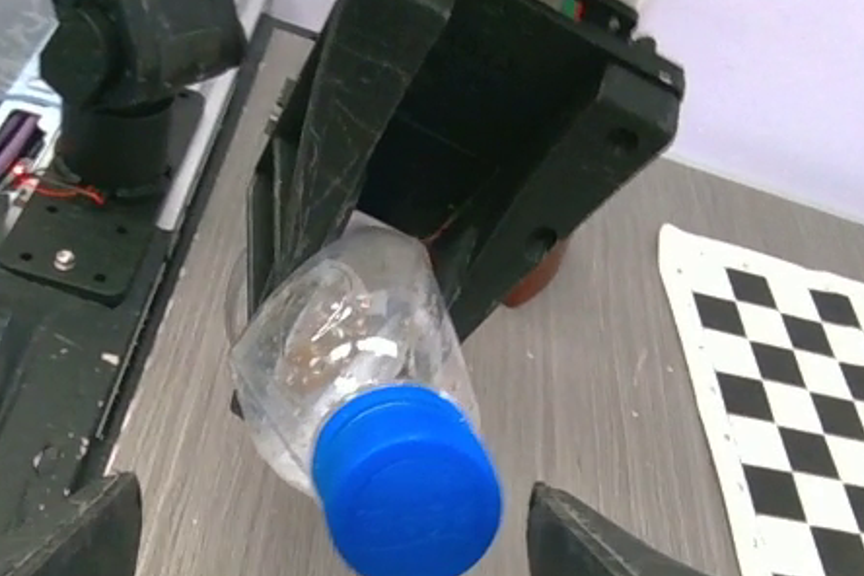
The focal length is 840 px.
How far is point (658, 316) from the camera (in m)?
0.577
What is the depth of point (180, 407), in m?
0.431
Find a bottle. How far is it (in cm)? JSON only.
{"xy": [349, 368], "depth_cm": 16.4}
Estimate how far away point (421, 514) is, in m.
0.135
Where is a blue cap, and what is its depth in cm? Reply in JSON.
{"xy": [405, 481], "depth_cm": 13.3}
